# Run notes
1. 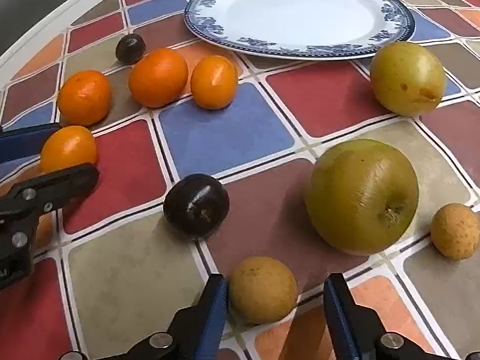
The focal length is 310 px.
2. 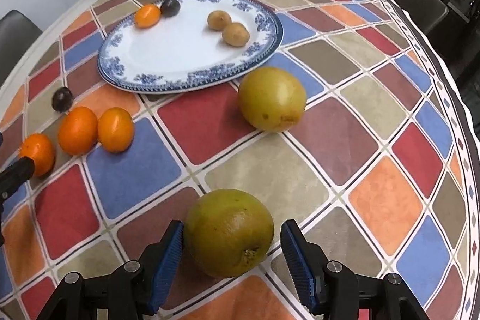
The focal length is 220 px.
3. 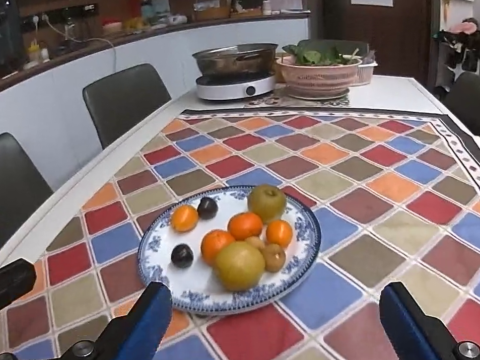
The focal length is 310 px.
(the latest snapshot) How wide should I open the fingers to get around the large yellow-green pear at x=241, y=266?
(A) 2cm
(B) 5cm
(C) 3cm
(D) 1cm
B
